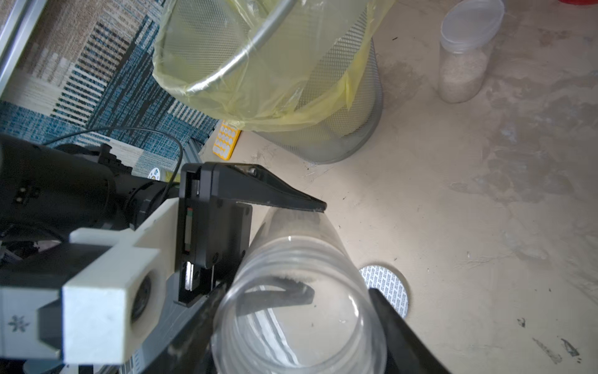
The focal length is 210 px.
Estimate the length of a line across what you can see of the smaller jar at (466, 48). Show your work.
Real size ≈ 6.5 cm
Edges: (440, 40), (490, 56)
Apparent size = sqrt((490 - 440)^2 + (56 - 40)^2) = 52 px
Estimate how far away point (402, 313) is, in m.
0.302
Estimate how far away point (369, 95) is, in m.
0.310
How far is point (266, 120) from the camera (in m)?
0.235
